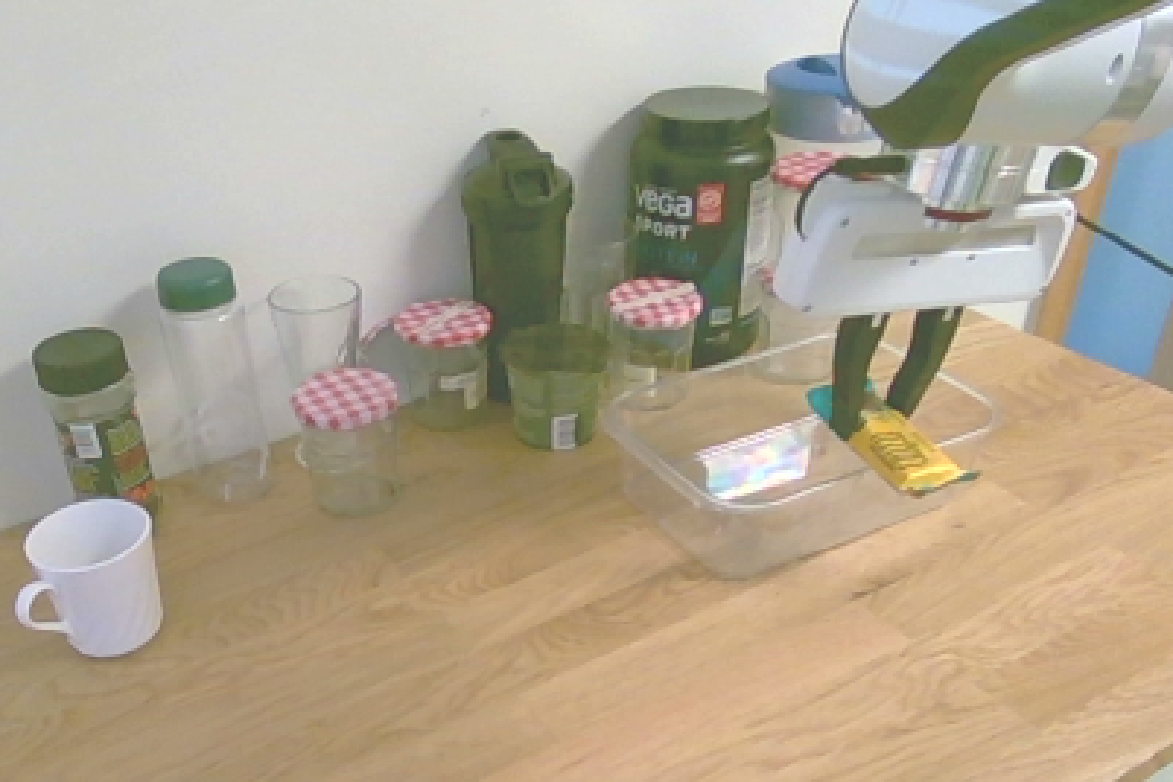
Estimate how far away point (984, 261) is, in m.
0.72
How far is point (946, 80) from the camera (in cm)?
52.2
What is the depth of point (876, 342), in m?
0.75
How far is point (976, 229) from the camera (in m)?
0.71
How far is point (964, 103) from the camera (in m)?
0.53
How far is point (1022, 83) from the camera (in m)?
0.53
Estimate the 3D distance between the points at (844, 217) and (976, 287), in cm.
12.6
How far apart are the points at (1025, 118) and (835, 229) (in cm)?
13.5
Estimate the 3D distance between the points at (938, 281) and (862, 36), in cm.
21.6
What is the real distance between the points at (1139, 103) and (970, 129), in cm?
8.0
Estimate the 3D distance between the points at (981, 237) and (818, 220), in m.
0.12
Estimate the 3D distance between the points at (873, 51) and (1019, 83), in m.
0.07
